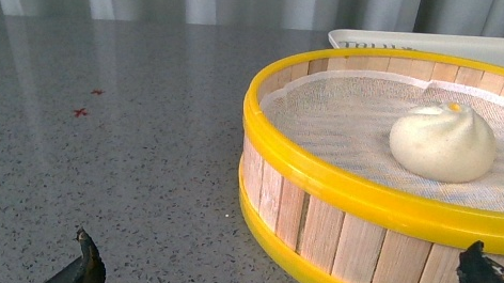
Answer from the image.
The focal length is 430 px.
> from the fingertips, is the cream-white bun at pixel (x=443, y=142) under 28 cm away
Reply YES or NO.
YES
> What lateral offset do the fingertips have to make up to be aligned with the steamer basket at pixel (x=372, y=246) in centimetres? Number only. Count right as positive.
+4.6
> Going 4.4 cm along the direction the fingers point: short of the steamer basket at pixel (x=372, y=246) still? Reply YES or NO.
YES
